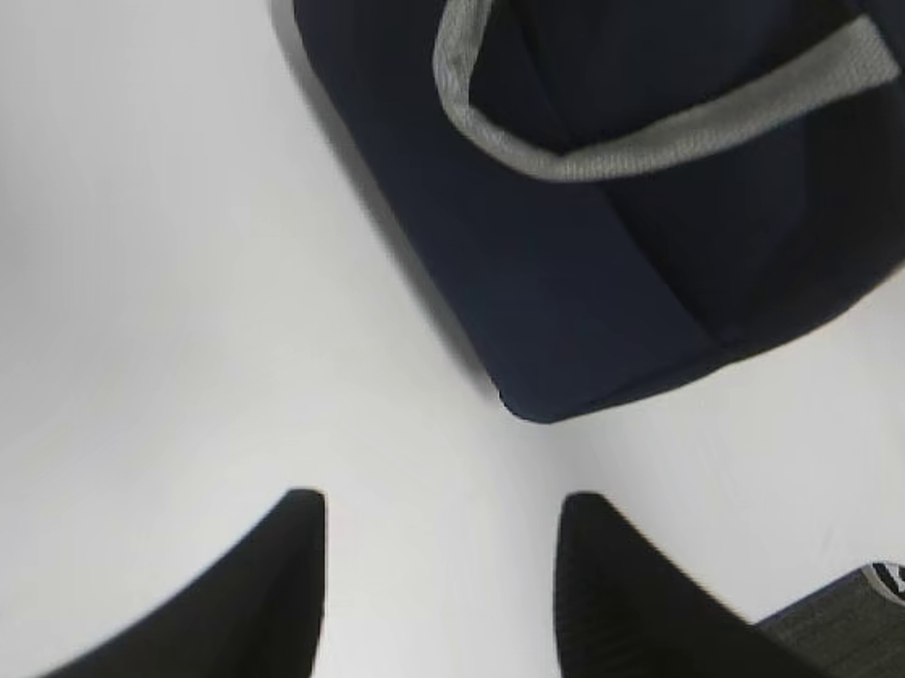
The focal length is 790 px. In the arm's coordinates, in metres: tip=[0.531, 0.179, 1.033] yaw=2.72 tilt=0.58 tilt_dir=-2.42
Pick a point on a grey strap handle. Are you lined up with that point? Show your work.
Grey strap handle: at (778, 97)
Going straight down, the gripper lands at: (293, 508)
Gap right in the picture ≈ 0.094 m
Gap up in the picture ≈ 0.108 m
Picture right, in the arm's axes = (cos(yaw), sin(yaw)) = (cos(2.72), sin(2.72)) = (-0.912, 0.409)
Picture up, in the arm's axes = (-sin(yaw), cos(yaw)) = (-0.409, -0.912)
Move = gap right × picture right + gap up × picture up = 0.094 × (-0.912, 0.409) + 0.108 × (-0.409, -0.912) = (-0.130, -0.060) m
Goal = tip + move = (0.531, 0.179) + (-0.130, -0.060) = (0.401, 0.119) m
Length of the move = √((-0.130)² + (-0.060)²) = 0.143 m
Lined up (within 0.02 m)? 0.143 ≥ 0.02, so no
